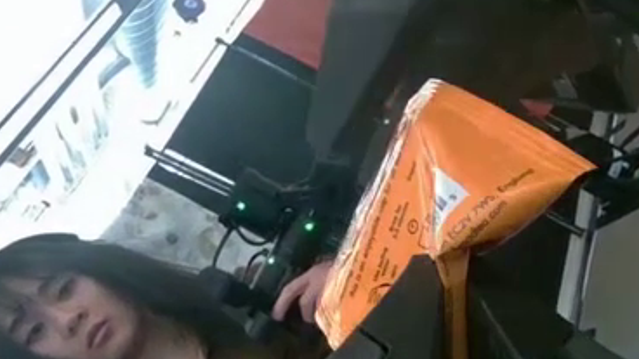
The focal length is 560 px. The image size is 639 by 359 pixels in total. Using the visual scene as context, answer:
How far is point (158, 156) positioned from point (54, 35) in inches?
26.76

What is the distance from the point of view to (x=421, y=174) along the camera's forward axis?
10.9 cm

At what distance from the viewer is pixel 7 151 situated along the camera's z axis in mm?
2426

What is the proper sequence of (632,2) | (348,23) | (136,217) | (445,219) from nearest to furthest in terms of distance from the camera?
(445,219)
(348,23)
(632,2)
(136,217)

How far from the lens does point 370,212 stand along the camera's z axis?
0.402 feet

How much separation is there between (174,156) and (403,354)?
94.78 inches

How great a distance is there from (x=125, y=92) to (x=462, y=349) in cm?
277.8

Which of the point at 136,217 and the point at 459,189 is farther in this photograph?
the point at 136,217

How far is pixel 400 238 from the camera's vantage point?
0.369 feet

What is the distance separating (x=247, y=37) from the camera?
2564 mm

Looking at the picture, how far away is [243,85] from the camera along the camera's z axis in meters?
2.49

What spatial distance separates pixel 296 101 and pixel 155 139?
2.097 ft

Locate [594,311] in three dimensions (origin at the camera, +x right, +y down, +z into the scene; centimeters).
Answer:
(103.4, 49.8, 197.2)

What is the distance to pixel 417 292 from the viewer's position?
0.08 m

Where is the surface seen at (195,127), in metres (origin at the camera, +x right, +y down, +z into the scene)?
(-0.500, -0.215, 2.439)

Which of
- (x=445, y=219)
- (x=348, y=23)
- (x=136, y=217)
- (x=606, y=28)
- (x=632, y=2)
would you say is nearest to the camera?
(x=445, y=219)

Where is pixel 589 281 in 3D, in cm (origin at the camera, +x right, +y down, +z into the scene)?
(107.9, 41.0, 210.3)

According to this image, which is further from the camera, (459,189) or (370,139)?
(370,139)

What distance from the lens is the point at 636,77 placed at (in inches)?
7.37

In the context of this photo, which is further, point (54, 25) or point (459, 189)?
point (54, 25)

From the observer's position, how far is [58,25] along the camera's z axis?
2.57 meters

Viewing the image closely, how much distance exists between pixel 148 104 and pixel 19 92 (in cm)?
49.4

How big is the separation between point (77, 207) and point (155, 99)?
59.3 centimetres
